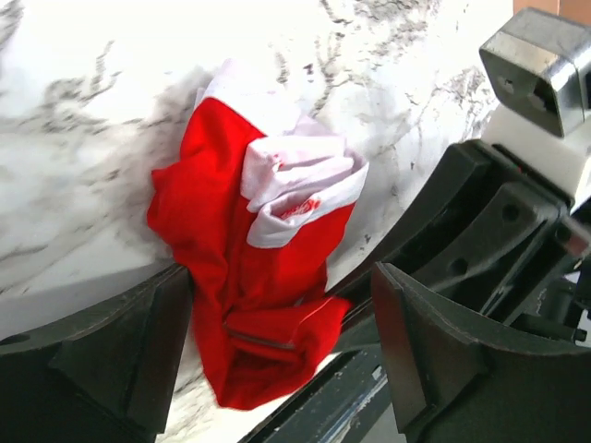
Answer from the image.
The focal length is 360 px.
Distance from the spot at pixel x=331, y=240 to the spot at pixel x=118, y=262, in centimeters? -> 10.0 centimeters
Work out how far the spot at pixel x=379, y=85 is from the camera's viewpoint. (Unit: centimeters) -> 23.6 centimeters
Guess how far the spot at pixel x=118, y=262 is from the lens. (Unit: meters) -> 0.134 meters
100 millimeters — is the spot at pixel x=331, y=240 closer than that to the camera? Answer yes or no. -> no
